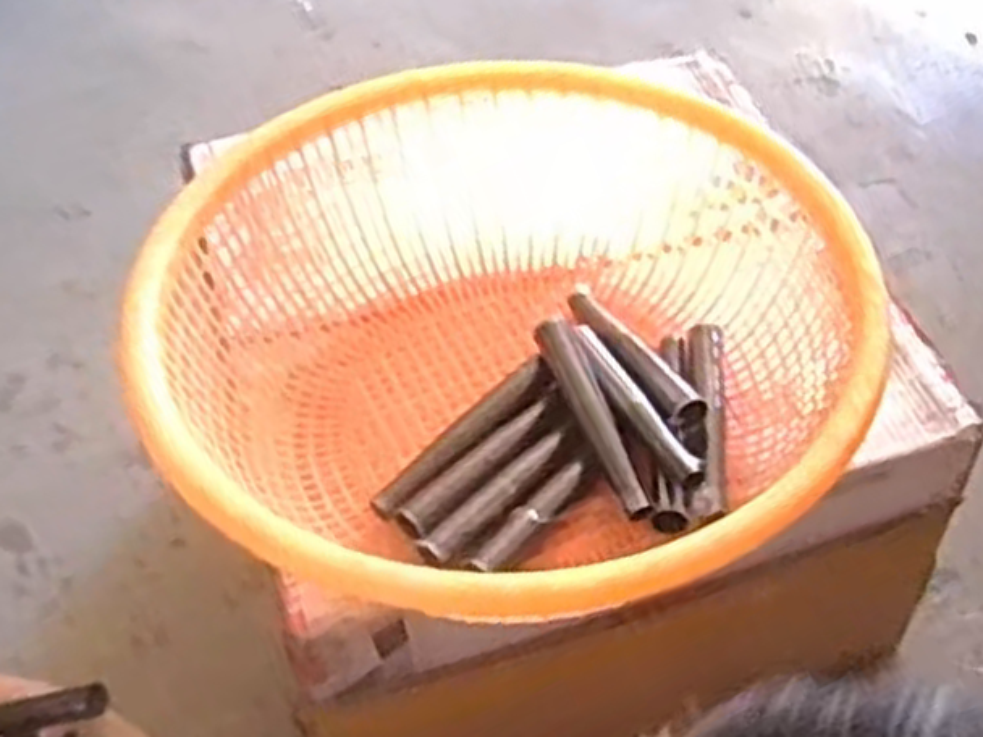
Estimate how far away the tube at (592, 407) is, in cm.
70.3
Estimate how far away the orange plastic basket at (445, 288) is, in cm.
69.7
